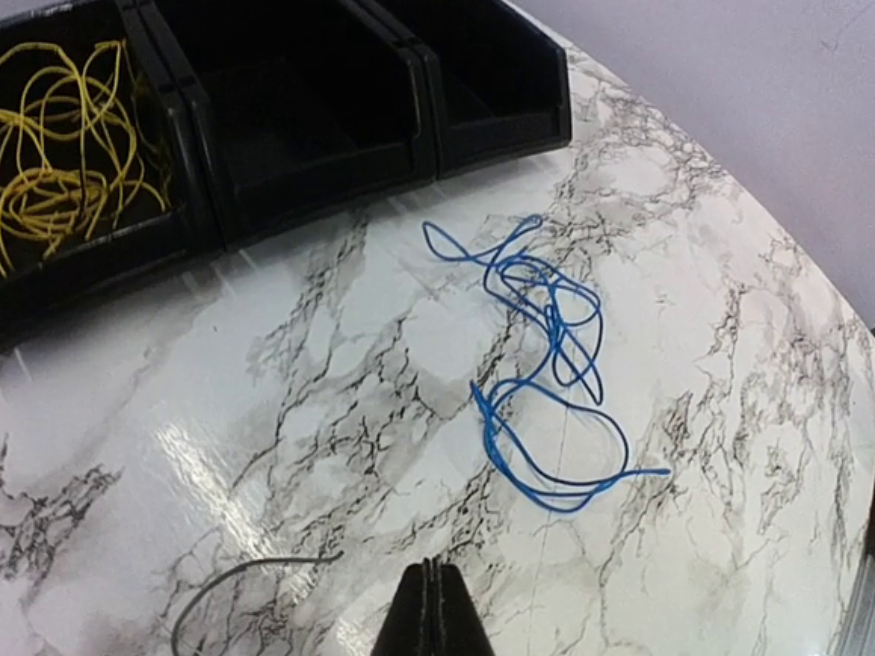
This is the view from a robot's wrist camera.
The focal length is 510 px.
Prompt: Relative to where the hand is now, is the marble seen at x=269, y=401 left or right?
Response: From what I can see, left.

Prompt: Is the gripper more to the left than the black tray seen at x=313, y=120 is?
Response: nope

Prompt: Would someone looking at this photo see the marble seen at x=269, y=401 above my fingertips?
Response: Yep.

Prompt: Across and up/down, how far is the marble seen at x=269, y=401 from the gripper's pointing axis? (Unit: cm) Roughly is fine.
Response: The gripper should go 7 cm left and 3 cm down.

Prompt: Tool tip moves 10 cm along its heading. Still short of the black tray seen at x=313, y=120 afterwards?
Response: yep

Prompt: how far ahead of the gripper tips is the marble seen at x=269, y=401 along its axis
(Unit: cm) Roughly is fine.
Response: Approximately 11 cm.

